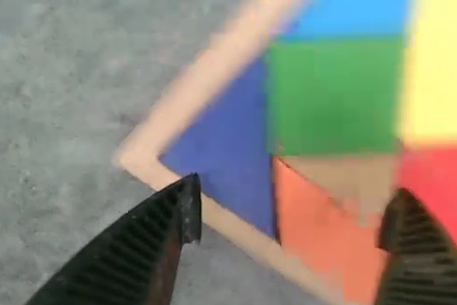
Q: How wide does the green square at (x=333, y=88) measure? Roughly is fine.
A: Looks like 4 cm.
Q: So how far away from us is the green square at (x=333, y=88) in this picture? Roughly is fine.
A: Roughly 12 cm.
